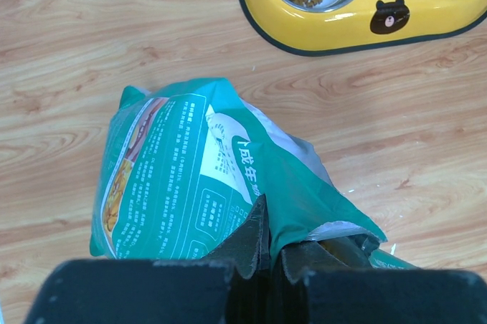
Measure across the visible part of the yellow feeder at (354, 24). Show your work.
True span ≈ 31.8 cm
Edge pixels: (251, 24), (478, 24)
Span in the image = 478 − 251 = 227 px
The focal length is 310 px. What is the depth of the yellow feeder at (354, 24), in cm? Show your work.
Depth = focal length × true span / span in the image = 310 × 31.8 / 227 = 43.4 cm
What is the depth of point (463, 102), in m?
0.436
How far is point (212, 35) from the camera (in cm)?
43.3
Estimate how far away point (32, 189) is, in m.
0.432
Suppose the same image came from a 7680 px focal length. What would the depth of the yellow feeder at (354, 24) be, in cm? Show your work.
Depth = focal length × true span / span in the image = 7680 × 31.8 / 227 = 1075.9 cm
